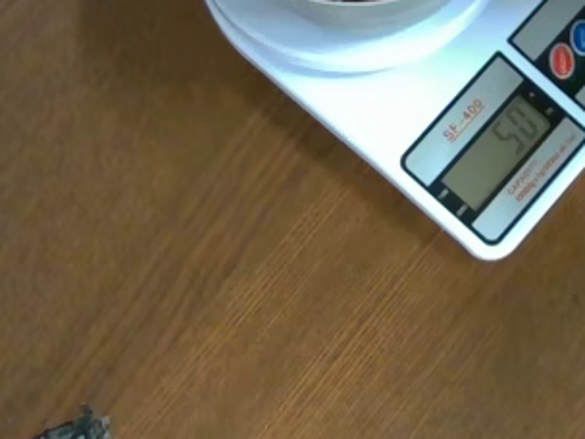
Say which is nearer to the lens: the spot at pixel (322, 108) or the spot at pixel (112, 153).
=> spot at pixel (322, 108)
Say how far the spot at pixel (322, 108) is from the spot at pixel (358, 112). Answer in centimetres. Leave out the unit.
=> 1.6
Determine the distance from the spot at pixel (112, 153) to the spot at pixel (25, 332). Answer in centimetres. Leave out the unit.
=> 9.2
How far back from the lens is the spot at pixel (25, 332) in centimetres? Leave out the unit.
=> 31.5
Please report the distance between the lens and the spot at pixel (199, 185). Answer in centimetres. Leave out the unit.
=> 31.0
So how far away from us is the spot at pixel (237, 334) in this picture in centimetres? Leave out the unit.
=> 29.3
